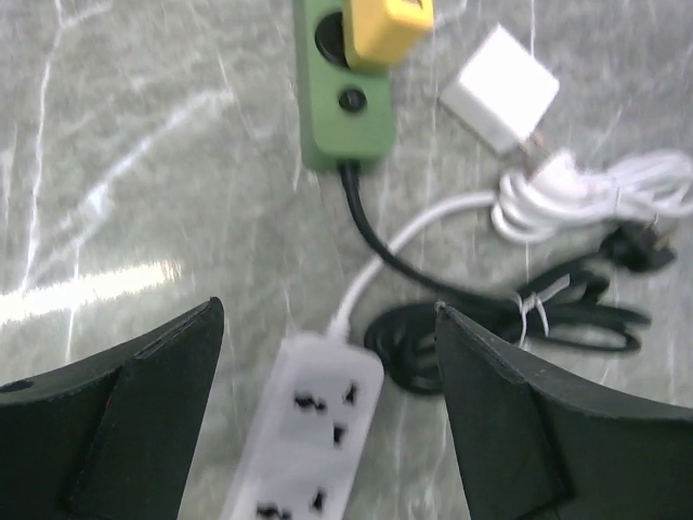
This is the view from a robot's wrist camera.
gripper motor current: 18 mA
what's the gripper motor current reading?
18 mA
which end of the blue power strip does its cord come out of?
It's green, not blue; the near end
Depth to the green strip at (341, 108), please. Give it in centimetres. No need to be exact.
22
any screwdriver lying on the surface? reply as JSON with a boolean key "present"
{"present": false}
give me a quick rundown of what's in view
Two power strips, one green and one white, lie on a grey marbled surface with their cords bundled to the right. A yellow block-shaped plug sits on the green strip and a white cube is beside it. Two dark gripper fingers show at the bottom of the frame.
